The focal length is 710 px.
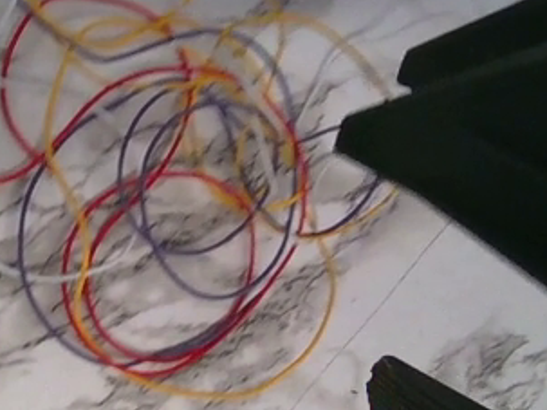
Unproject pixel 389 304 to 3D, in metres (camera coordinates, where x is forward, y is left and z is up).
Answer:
(0.347, -0.054, -0.048)

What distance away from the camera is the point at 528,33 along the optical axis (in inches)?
8.86

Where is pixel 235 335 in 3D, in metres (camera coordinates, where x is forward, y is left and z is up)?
(0.292, 0.016, -0.054)

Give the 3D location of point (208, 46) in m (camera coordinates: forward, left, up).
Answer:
(0.300, 0.028, 0.065)

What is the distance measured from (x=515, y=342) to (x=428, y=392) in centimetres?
30.0

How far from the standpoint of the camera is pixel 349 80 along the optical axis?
347 mm

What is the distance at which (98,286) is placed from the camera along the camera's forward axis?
25.7 cm

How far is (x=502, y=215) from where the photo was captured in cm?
19.6

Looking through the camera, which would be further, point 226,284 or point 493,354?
point 493,354

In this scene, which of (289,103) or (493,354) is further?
(493,354)

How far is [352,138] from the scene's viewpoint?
0.698 feet

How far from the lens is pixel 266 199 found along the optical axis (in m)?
0.309

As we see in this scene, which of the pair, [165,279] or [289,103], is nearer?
[165,279]

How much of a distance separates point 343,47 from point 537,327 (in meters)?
0.193

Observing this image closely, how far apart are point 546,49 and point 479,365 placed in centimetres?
23.9

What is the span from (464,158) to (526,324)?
24.1cm

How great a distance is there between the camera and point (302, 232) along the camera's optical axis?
0.318m

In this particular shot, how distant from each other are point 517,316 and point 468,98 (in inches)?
9.58

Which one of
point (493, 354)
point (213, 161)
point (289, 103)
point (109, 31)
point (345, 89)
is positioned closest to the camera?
point (109, 31)

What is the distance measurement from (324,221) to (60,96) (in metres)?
0.132

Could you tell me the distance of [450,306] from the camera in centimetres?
37.2

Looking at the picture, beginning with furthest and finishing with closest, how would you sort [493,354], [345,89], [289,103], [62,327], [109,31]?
1. [493,354]
2. [345,89]
3. [289,103]
4. [109,31]
5. [62,327]

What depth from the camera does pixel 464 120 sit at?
0.194 meters
